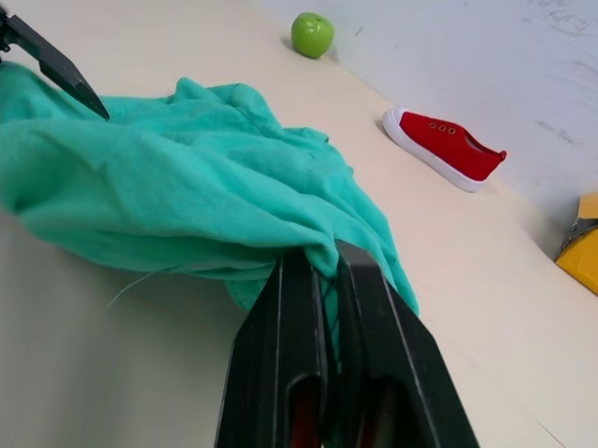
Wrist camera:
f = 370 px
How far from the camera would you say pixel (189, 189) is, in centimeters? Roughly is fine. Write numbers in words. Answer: eight centimetres
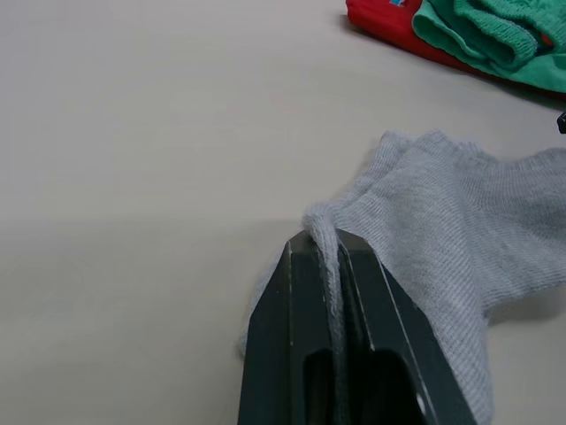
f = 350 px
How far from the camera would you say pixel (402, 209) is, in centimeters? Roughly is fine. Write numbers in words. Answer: twelve centimetres
